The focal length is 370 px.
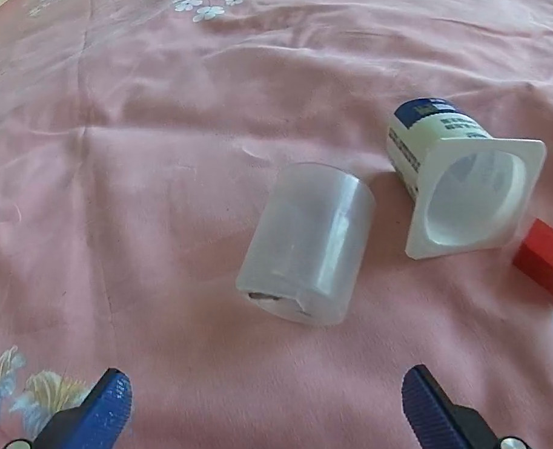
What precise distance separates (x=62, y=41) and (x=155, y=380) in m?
0.559

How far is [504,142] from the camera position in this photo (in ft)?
0.411

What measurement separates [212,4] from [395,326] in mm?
397

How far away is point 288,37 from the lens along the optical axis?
0.292m

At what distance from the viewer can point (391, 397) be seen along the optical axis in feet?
0.451

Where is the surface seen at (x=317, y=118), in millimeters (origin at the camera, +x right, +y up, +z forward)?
(26, 69, 232)

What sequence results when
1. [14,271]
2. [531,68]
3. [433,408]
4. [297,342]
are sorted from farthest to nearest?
[531,68], [14,271], [297,342], [433,408]

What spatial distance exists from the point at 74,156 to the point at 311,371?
0.246 m

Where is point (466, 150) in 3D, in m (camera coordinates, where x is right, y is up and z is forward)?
(0.072, 0.030, 0.128)

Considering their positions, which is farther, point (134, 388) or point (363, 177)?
point (363, 177)

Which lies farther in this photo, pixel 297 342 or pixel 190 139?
pixel 190 139

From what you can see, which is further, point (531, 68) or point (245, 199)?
point (531, 68)

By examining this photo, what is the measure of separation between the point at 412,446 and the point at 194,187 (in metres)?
0.179

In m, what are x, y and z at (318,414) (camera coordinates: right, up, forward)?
(0.018, -0.078, 0.138)

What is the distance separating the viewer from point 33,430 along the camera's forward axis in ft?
0.464

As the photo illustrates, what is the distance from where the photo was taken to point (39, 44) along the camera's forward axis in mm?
510

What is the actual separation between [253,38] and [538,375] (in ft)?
1.064

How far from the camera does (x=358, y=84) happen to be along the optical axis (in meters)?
0.238

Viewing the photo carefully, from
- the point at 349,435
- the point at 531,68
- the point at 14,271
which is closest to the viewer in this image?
the point at 349,435

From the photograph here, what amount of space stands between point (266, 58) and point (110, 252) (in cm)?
18.9

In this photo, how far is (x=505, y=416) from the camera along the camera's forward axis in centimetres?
12.2

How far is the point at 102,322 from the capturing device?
0.577ft

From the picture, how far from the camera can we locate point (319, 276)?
0.139 meters
